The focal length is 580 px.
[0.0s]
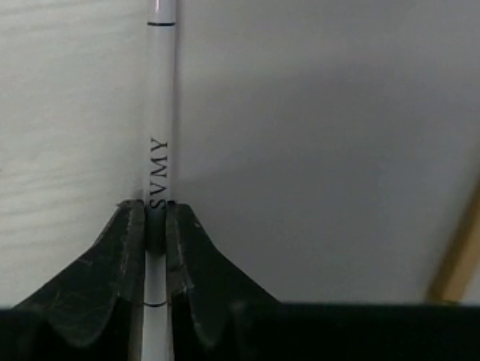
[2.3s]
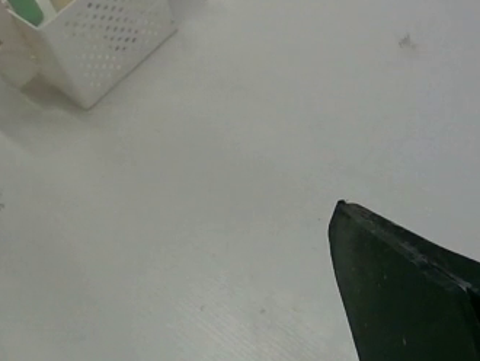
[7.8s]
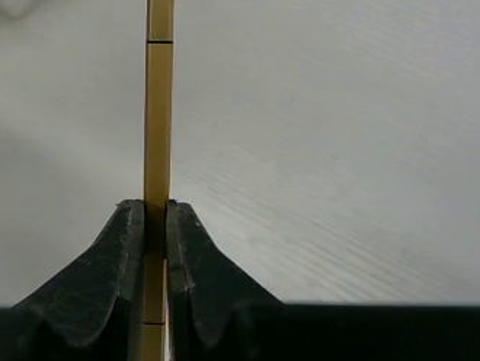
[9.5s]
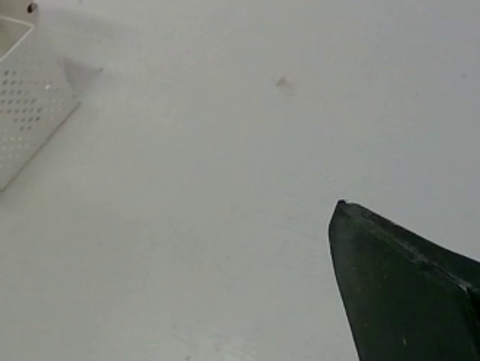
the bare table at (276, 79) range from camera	51.1 cm
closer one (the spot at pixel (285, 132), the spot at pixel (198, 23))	the spot at pixel (285, 132)
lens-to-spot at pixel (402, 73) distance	48.8 cm
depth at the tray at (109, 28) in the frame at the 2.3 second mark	46.1 cm
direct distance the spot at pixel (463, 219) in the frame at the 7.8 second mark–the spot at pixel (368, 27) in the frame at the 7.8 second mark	11.5 cm
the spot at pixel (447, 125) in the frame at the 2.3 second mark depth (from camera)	42.5 cm
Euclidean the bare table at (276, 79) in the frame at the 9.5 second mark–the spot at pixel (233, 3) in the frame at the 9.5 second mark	12.3 cm
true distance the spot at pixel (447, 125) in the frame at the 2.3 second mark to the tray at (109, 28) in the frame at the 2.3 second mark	26.9 cm
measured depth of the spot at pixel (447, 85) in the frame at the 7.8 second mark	31.0 cm
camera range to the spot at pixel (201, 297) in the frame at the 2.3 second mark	38.5 cm
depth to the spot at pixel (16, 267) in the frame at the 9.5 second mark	44.9 cm
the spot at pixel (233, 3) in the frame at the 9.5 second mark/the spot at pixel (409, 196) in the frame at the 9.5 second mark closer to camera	the spot at pixel (409, 196) in the frame at the 9.5 second mark
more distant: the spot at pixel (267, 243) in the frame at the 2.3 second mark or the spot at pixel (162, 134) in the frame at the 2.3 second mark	the spot at pixel (162, 134) in the frame at the 2.3 second mark
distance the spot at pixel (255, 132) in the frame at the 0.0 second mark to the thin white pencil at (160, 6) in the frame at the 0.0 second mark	3.8 cm
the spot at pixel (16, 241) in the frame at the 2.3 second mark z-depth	43.1 cm
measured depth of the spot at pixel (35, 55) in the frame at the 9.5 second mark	47.6 cm
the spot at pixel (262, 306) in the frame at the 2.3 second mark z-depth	37.6 cm
